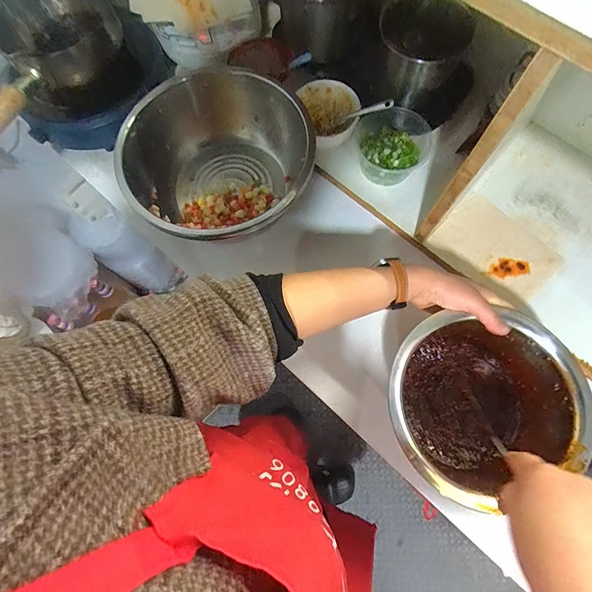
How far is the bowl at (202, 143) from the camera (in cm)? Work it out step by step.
Opposite edges: (113, 153), (315, 153)
Physical span ≈ 31.2 cm
Span in the image = 315 − 113 = 202 px
Focal length ≈ 350 px
Distance = focal length × physical span ÷ span in the image = 350 × 31.2 ÷ 202 = 54.1 cm
